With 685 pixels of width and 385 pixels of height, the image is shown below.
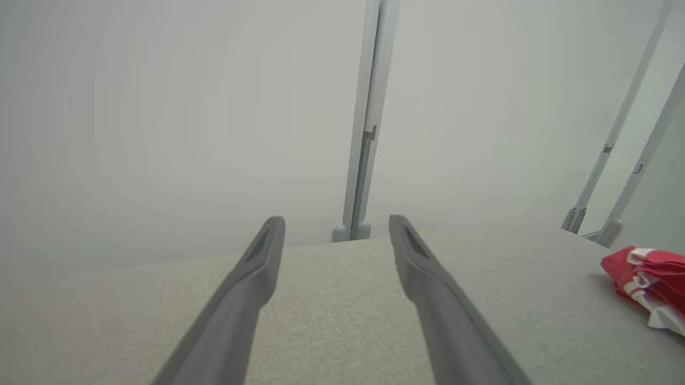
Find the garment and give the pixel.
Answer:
(650, 278)

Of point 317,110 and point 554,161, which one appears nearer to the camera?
point 317,110

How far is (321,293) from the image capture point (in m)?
0.286

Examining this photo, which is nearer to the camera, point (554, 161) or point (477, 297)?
point (477, 297)

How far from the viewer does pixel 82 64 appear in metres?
0.399

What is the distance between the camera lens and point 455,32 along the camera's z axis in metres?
0.603

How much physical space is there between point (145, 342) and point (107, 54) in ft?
1.512

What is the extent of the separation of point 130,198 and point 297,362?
0.499m

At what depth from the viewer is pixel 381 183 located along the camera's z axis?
28.13 inches

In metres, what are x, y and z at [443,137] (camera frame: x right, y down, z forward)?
(0.275, -0.176, 0.714)

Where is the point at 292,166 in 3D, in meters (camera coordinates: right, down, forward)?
(-0.113, -0.081, 0.598)

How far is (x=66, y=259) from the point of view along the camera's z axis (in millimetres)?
499

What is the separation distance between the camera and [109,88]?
0.424 meters

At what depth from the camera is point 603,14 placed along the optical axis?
71.4 cm

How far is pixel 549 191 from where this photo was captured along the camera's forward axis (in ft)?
3.155

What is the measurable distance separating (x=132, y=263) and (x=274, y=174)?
14.25 inches

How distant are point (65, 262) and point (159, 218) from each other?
0.204 m

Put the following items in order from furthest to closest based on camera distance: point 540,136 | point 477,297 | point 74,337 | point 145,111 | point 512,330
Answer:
point 540,136
point 145,111
point 477,297
point 512,330
point 74,337
